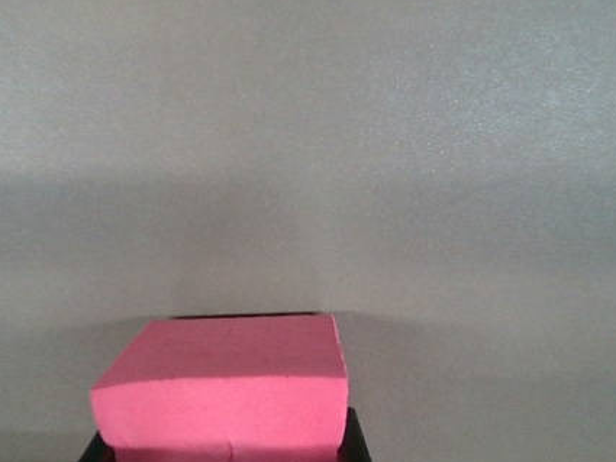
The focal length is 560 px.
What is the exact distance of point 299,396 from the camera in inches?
5.17

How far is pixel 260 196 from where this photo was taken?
0.627ft

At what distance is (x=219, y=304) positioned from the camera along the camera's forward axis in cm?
19.5

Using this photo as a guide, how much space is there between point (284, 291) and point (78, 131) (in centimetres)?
9.0

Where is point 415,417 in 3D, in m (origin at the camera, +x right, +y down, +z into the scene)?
(0.038, 0.067, 0.203)

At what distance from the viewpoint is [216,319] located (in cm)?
17.9

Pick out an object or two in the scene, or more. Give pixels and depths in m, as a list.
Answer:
- red cube [226, 409]: 0.131 m

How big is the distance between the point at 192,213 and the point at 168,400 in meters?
0.077

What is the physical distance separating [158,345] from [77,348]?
0.058 m

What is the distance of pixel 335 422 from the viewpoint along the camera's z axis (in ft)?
0.436

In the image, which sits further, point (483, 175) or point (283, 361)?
point (483, 175)

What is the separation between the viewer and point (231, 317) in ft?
0.648

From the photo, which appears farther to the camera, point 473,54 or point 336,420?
point 473,54

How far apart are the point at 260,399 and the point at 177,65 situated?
11.3 centimetres

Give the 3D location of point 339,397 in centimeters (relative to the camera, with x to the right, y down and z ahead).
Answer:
(0.7, 3.9, 13.2)

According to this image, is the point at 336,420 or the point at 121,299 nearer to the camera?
the point at 336,420

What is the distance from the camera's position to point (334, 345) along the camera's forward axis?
157mm

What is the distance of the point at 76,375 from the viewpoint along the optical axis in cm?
19.6
